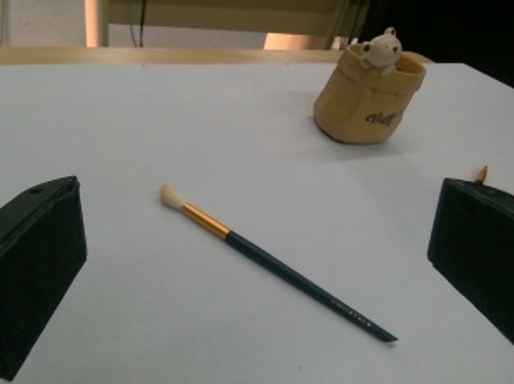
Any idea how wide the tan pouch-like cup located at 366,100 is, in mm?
That'd be about 74 mm.
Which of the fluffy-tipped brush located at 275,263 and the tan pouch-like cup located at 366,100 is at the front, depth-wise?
It's the fluffy-tipped brush.
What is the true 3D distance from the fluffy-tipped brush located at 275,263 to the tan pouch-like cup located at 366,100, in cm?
About 18.9 cm.
